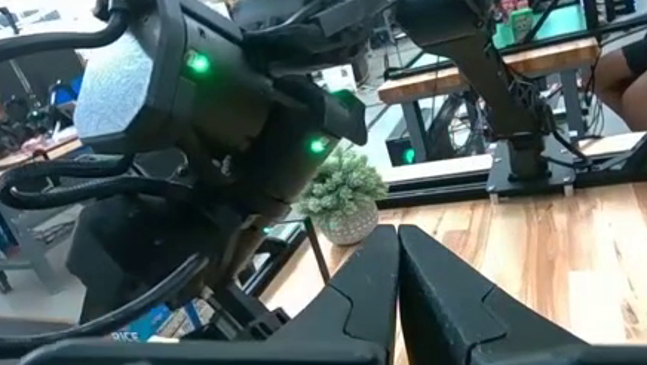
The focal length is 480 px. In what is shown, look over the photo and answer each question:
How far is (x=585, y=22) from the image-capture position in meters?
1.585

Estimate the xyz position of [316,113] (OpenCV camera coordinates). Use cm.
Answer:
(-0.3, -3.7, 26.0)

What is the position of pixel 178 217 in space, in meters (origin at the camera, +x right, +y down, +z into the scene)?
(-0.072, 0.017, 0.247)

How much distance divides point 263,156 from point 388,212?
59.4 centimetres

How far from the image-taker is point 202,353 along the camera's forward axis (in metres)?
0.036

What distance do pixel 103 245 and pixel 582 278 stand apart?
1.600 feet

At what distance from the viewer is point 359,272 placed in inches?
3.12

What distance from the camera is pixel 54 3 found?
4.619 metres

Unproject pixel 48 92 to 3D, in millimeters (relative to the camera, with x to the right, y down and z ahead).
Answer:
(-2226, -733, 4011)

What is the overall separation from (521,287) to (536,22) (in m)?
1.444

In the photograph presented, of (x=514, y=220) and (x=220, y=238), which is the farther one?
(x=514, y=220)

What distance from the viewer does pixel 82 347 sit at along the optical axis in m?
0.037

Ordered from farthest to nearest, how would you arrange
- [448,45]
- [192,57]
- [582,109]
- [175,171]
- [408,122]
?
1. [408,122]
2. [582,109]
3. [448,45]
4. [175,171]
5. [192,57]

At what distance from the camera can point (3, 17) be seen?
4.350 m

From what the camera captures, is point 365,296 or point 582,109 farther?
point 582,109

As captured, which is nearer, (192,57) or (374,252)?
(374,252)

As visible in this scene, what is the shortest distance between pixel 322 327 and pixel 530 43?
5.926 feet

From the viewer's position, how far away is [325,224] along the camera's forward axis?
0.721 m

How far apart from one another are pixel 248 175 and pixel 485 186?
1.886 ft

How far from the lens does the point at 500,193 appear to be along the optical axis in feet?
2.390

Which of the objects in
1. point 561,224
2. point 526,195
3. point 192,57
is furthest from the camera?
point 526,195

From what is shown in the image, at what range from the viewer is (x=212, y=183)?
0.814ft

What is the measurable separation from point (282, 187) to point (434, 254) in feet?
0.590
